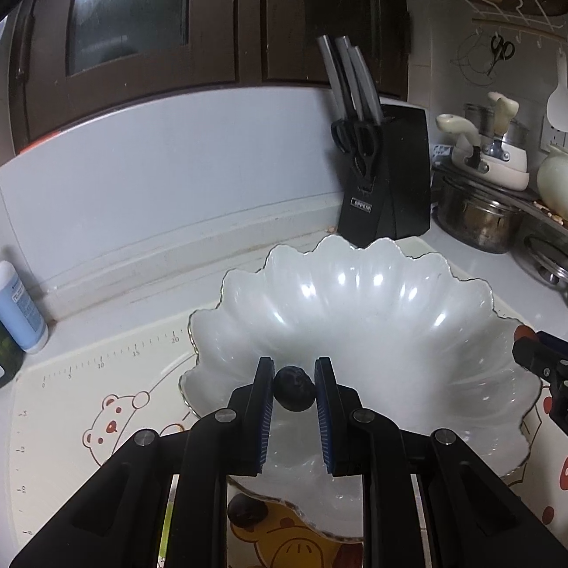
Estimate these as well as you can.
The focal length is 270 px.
1. which way does the wide white scalloped bowl at (385, 280) move in the image to get to the small dark round fruit at (295, 388), up or down?
Down
2. Does the wide white scalloped bowl at (385, 280) need to be pushed right or left to be horizontally centred in the photo?
Left
3. Across the image, toward the black knife block at (389, 184), which way does the small dark round fruit at (295, 388) need to go? Left or right?
Right
